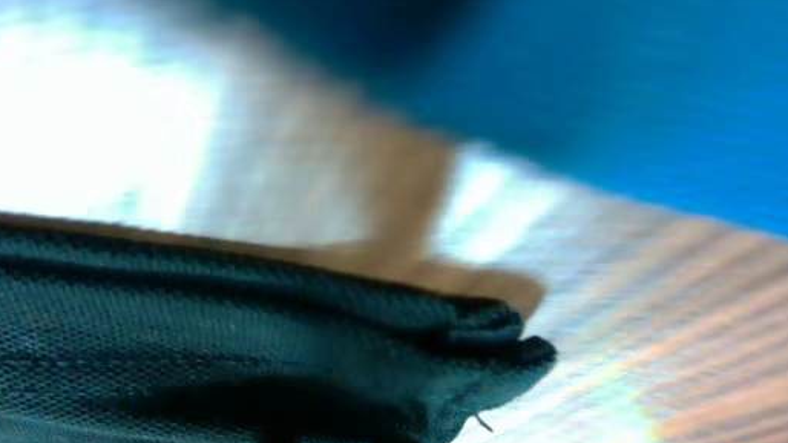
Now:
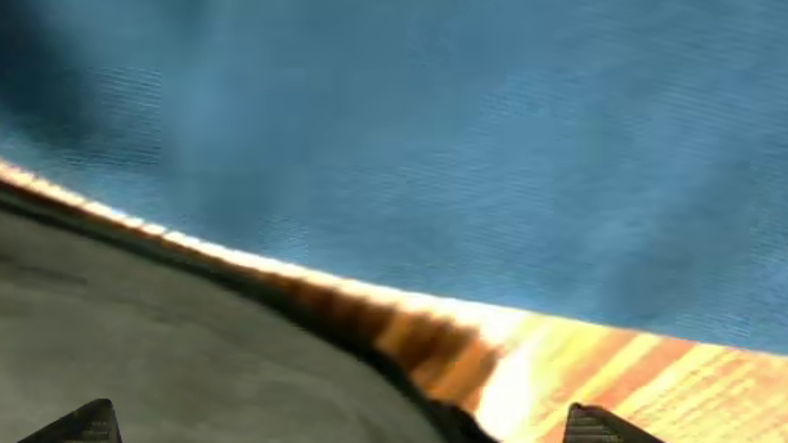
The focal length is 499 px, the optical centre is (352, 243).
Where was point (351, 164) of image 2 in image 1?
out of view
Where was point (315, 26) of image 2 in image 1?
out of view
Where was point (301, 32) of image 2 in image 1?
out of view
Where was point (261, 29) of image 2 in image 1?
out of view
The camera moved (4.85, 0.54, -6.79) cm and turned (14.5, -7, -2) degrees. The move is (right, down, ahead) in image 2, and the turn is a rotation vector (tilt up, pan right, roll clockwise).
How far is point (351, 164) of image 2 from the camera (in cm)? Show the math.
Same point in image 1: out of view, so can't triangulate
Depth by eye ≈ 9.5 cm
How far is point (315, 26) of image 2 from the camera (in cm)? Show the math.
Same point in image 1: out of view, so can't triangulate
Depth by eye ≈ 8.1 cm
